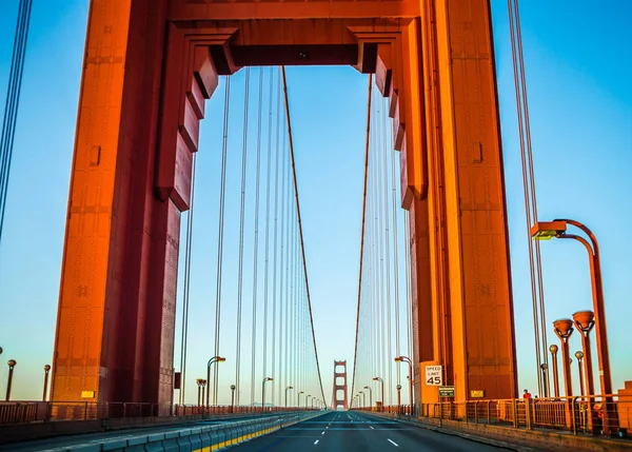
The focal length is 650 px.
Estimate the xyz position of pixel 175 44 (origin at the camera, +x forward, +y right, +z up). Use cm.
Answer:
(3266, -711, 916)

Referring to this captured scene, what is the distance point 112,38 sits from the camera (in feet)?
95.4

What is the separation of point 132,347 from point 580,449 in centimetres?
2082

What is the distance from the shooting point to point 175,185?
31.0m

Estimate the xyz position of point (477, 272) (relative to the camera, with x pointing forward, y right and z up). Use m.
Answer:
(25.55, 6.40, -1.83)

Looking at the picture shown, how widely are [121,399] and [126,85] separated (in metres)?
13.7

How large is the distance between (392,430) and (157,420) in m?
10.5

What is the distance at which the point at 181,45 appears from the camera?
107ft

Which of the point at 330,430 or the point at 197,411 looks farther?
the point at 197,411

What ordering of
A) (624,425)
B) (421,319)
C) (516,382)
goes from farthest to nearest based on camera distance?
1. (421,319)
2. (516,382)
3. (624,425)

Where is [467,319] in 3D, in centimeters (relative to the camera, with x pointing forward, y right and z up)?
(2508, 587, -364)

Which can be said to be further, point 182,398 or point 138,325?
point 182,398

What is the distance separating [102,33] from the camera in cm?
2922

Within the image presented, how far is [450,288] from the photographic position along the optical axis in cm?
2770

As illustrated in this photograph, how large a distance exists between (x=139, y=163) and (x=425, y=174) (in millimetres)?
13328

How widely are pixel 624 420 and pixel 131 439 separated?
9446 mm

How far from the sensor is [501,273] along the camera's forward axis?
1005 inches

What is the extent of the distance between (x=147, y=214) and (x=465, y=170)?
14393 millimetres

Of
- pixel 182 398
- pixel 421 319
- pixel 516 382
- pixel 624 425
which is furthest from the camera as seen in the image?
pixel 182 398

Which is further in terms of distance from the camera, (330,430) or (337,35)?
(337,35)

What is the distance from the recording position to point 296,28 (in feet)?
109

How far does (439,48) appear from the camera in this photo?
99.7 feet

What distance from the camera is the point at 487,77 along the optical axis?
28.3m
